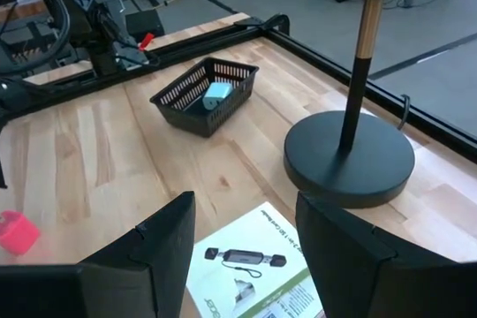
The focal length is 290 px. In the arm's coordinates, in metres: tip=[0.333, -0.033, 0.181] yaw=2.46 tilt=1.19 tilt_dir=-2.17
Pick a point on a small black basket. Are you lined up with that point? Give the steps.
Small black basket: pixel (228, 71)
Spot straight below the gripper: below the image
Offset right in the image ≈ -0.033 m
Offset up in the image ≈ 0.415 m
Image right, in the arm's axes = (cos(yaw), sin(yaw)) = (cos(2.46), sin(2.46)) = (-0.777, 0.630)
Image up, in the arm's axes = (-sin(yaw), cos(yaw)) = (-0.630, -0.777)
Move = offset right × image right + offset up × image up = -0.033 × (-0.777, 0.630) + 0.415 × (-0.630, -0.777) = (-0.236, -0.343) m
New position = tip + move = (0.333, -0.033) + (-0.236, -0.343) = (0.097, -0.376) m
Distance to move = √((-0.236)² + (-0.343)²) = 0.416 m
Lined up (within 0.02 m)? 0.416 ≥ 0.02, so no
